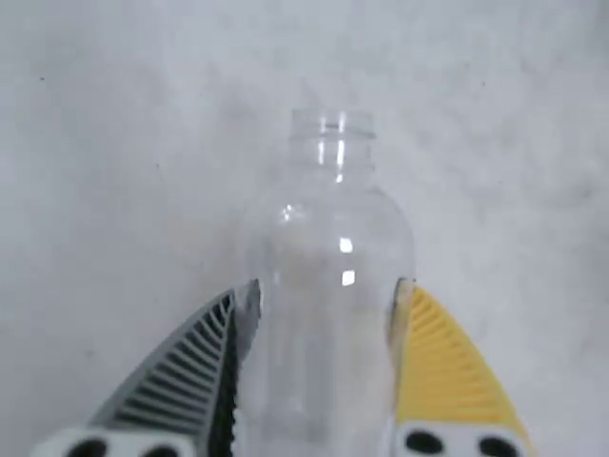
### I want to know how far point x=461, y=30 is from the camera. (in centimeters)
13.6 centimeters

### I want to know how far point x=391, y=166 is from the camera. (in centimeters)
14.1 centimeters

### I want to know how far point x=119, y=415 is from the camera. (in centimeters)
9.8 centimeters

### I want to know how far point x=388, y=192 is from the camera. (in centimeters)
14.1 centimeters

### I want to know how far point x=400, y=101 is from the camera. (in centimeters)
14.0 centimeters

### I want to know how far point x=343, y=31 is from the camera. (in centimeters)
14.2 centimeters

